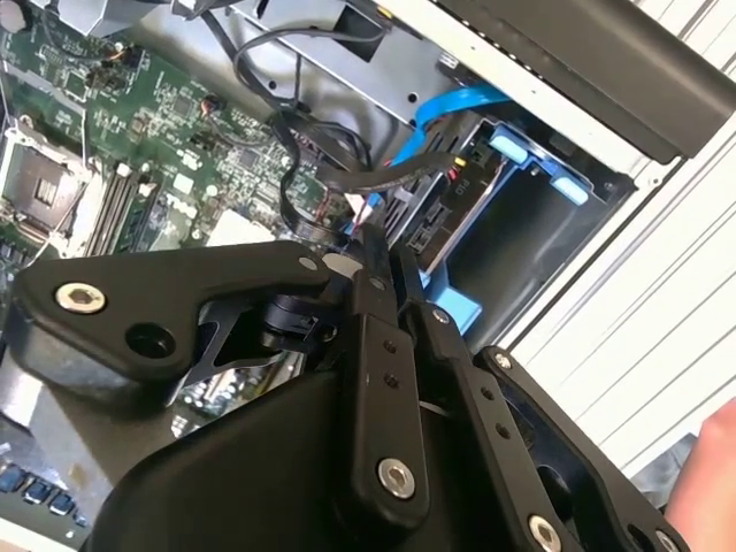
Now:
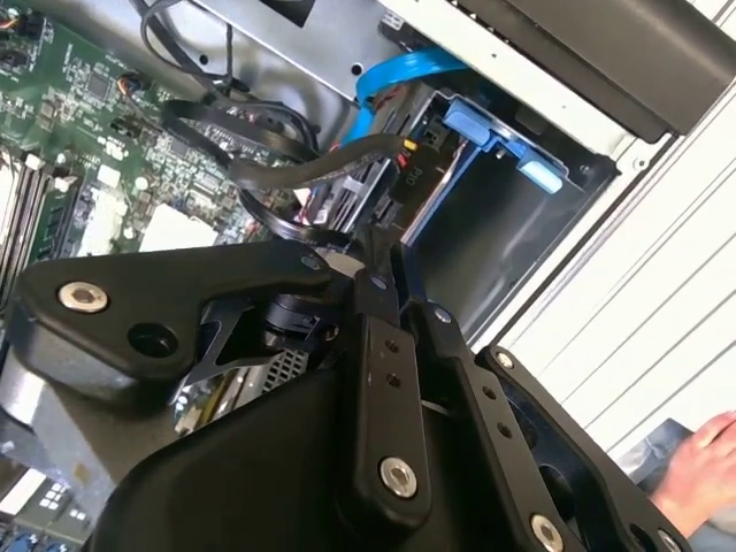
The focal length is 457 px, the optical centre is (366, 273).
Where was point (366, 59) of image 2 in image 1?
[422, 90]
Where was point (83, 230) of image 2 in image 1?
[156, 231]
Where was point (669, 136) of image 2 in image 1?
[679, 159]
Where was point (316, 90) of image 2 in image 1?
[369, 112]
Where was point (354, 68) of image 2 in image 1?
[410, 96]
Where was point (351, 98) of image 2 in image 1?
[406, 121]
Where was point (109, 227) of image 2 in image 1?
[180, 228]
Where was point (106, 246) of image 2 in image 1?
[174, 246]
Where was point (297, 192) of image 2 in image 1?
[350, 201]
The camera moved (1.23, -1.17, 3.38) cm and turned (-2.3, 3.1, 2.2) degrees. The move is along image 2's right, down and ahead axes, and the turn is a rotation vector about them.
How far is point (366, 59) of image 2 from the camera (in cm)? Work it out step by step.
Match in image 1: (422, 90)
Lens distortion: small
With the camera's turn undone = (422, 90) rotated by (2.3, -3.1, -2.2) degrees = (390, 68)
Parallax in x = 390 - 366 = 24 px
Pixels from centre = 390 - 366 = 24 px
Depth = (focal length * move right - pixels from centre * move ahead) / parallax = (457 * 1.23 - 24 * 3.38) / 24 = (562.11 - 81.12) / 24 = 480.99 / 24 = 20.0 cm
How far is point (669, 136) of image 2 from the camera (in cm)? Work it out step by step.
Match in image 1: (679, 159)
Lens distortion: small
With the camera's turn undone = (679, 159) rotated by (2.3, -3.1, -2.2) degrees = (642, 132)
Parallax in x = 642 - 669 = -27 px
Pixels from centre = 642 - 366 = 276 px
Depth = (focal length * move right - pixels from centre * move ahead) / parallax = (457 * 1.23 - 276 * 3.38) / (-27) = (562.11 - 932.88) / (-27) = -370.77 / (-27) = 13.7 cm
